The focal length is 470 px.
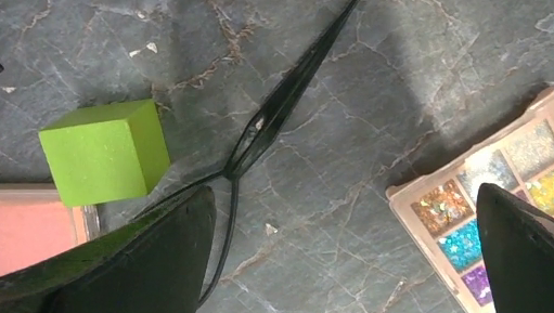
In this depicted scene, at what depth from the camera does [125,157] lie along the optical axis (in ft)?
0.46

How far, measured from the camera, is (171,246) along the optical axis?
119 mm

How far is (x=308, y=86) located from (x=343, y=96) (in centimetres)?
1.2

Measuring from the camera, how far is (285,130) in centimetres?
16.1

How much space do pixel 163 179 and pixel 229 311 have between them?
0.06 m

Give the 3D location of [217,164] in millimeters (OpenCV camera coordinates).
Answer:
(-20, 2, 167)

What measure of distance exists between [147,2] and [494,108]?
0.12 m

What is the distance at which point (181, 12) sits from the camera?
5.88 inches

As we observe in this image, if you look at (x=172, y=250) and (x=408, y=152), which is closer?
(x=172, y=250)

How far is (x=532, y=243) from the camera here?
9.6cm

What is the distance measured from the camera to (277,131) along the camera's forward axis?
160 mm

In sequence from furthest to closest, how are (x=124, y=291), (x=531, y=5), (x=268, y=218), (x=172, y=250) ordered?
(x=268, y=218), (x=531, y=5), (x=172, y=250), (x=124, y=291)

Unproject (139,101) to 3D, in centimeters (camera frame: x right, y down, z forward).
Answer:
(-4.3, -1.8, 15.7)

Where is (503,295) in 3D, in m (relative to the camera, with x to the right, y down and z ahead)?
(0.060, 0.037, 0.118)

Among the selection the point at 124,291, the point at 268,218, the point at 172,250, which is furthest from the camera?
the point at 268,218

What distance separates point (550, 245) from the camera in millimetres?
89

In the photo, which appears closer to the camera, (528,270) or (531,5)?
(528,270)

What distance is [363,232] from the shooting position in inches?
6.86

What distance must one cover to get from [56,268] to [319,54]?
0.10m

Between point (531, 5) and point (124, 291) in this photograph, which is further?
point (531, 5)

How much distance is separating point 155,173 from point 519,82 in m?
0.12

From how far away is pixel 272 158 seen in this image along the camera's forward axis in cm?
16.5

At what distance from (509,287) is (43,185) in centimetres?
14.9
